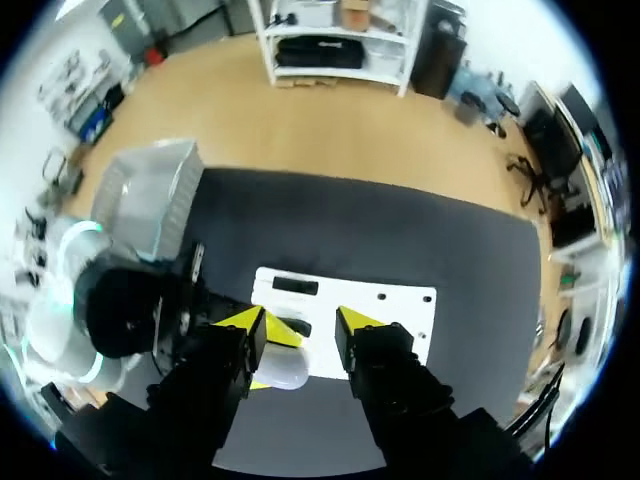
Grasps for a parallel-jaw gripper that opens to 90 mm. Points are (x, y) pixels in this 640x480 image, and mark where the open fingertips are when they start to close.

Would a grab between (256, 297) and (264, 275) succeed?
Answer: No

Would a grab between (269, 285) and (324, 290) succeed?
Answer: Yes

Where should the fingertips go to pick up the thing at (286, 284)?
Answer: [[294, 299], [298, 273]]

